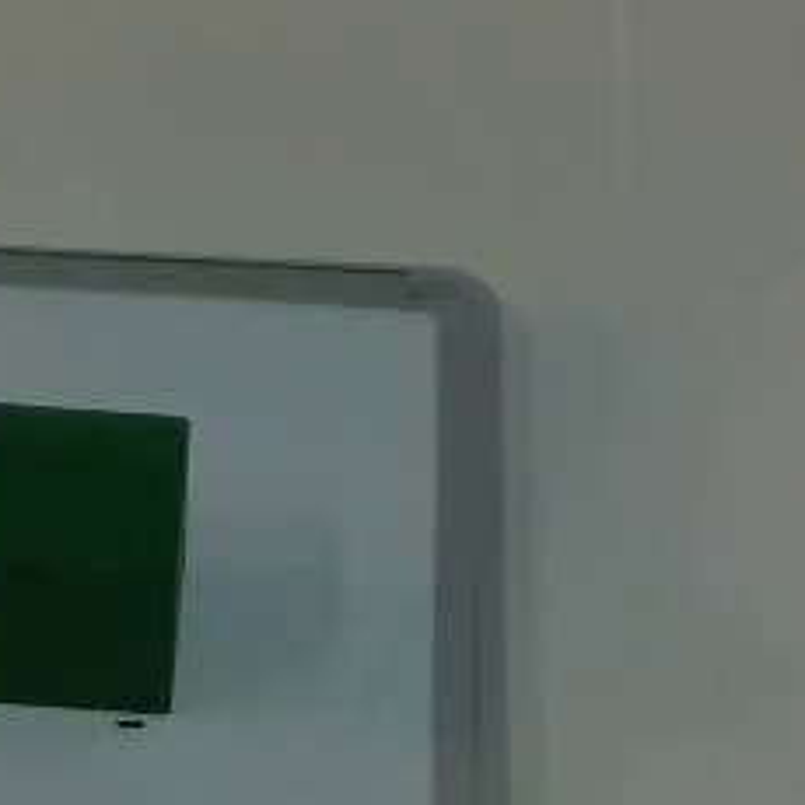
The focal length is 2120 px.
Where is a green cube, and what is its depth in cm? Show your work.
Pixel: (68, 551)
Edges: (53, 706), (75, 409)
Span in pixels = √((75 - 53)² + (706 - 409)²) = 298 px
Physical span ≈ 6.7 cm
Depth = focal length × physical span / span in pixels = 2120 × 6.7 / 298 = 47.7 cm
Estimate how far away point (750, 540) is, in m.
0.53
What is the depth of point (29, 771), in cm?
47.8
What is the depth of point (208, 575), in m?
0.52
